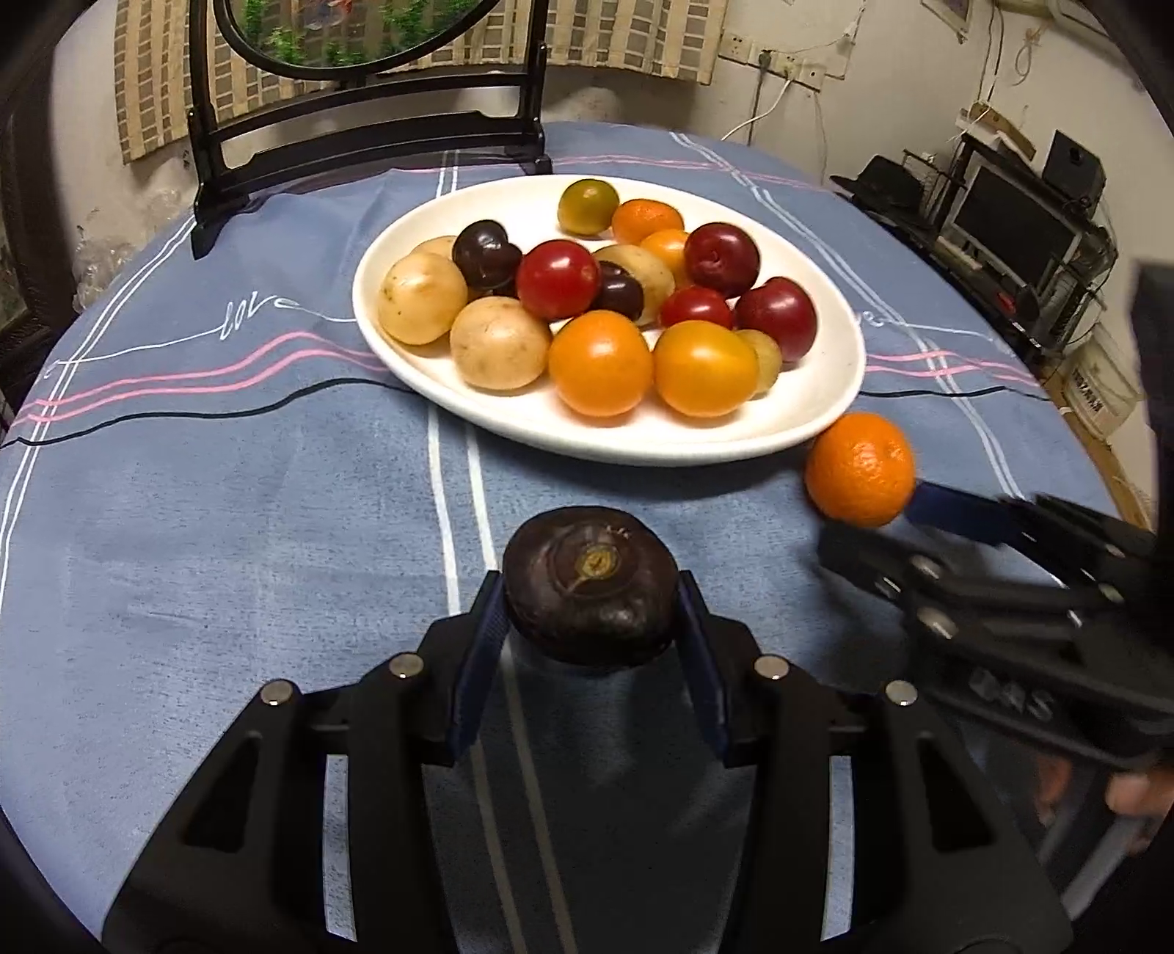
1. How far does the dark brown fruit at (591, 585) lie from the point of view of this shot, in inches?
4.1 inches.
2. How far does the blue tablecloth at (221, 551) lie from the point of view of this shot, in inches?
4.8 inches.
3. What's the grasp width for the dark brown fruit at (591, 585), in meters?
0.043 meters.
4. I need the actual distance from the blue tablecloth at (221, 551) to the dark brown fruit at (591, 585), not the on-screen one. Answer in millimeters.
134 millimeters.
